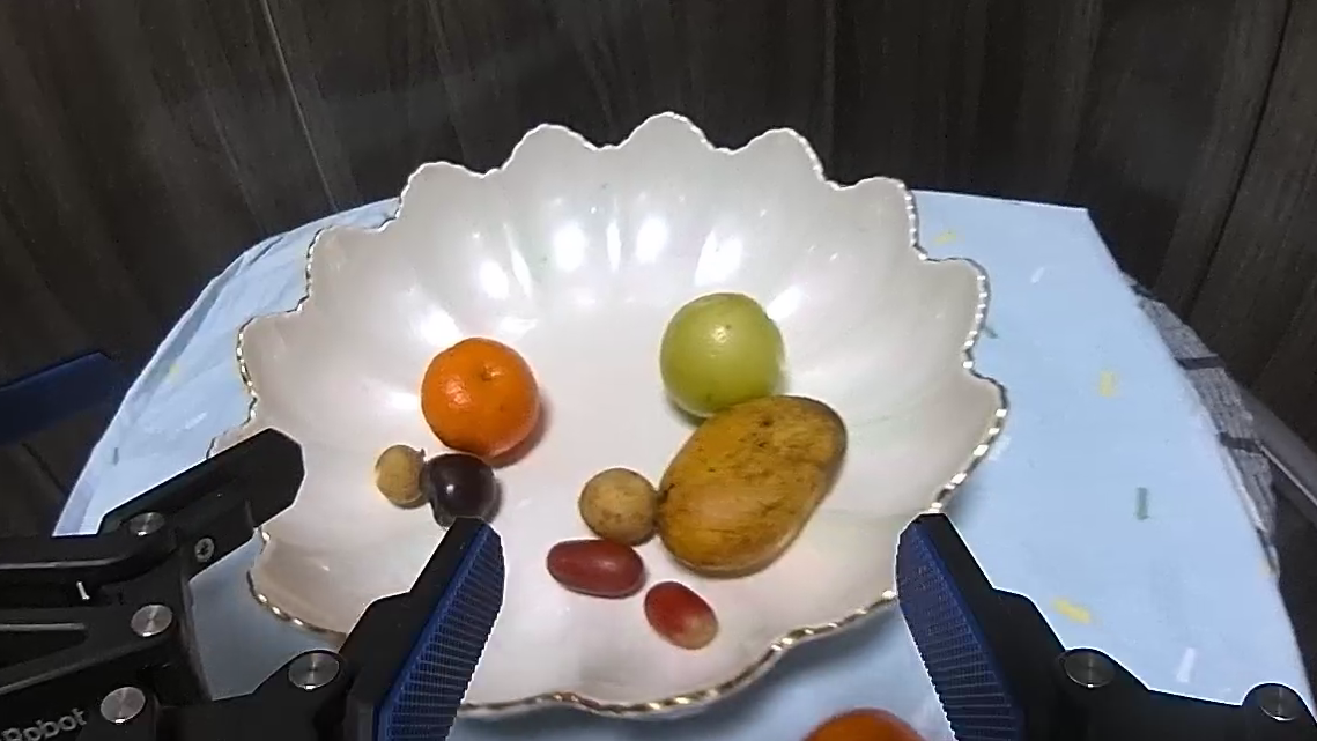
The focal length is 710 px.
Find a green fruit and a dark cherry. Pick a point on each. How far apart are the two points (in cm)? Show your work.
Green fruit: pixel (723, 347), depth ≈ 25.5 cm
Dark cherry: pixel (459, 488), depth ≈ 24.0 cm
Offset across the image ≈ 10.6 cm
Depth offset = 25.5 − 24.0 = 1.5 cm
Total distance = √(offset across the image² + depth offset²) = √(10.6² + 1.5²) = 10.7 cm
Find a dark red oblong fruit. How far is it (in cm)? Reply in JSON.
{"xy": [594, 565], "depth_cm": 22.2}
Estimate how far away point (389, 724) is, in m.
0.067
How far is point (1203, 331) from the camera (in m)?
0.344
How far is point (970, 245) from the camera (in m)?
0.358
